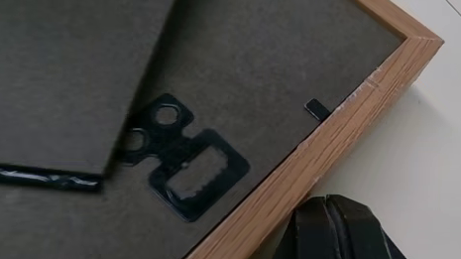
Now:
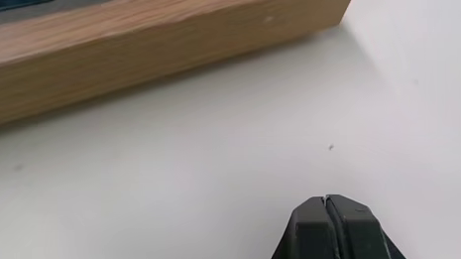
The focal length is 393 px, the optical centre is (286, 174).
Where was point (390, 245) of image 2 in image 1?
on the gripper
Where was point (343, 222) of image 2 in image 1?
on the gripper
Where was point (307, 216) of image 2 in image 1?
on the gripper
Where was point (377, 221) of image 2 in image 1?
on the gripper
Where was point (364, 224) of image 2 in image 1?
on the gripper
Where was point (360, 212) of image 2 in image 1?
on the gripper
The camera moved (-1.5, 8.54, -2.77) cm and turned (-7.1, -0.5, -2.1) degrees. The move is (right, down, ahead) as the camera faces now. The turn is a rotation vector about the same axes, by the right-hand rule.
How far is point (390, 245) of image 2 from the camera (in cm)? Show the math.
Match in image 1: it moves with the camera, so can't triangulate
Depth by eye ≈ 7.2 cm
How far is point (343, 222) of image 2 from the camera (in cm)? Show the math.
Match in image 1: it moves with the camera, so can't triangulate
Depth by eye ≈ 7.3 cm
